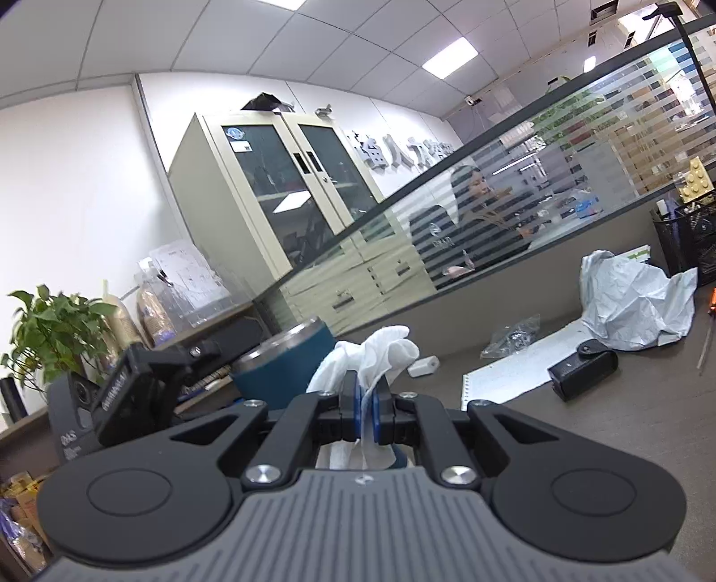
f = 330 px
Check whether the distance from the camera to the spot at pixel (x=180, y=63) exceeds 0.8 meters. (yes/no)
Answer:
yes
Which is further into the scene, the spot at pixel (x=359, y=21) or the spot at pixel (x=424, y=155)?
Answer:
the spot at pixel (x=424, y=155)
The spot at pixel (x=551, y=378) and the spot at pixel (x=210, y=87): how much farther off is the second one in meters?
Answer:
~1.21 meters
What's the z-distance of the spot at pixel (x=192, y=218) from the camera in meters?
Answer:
~1.15 meters
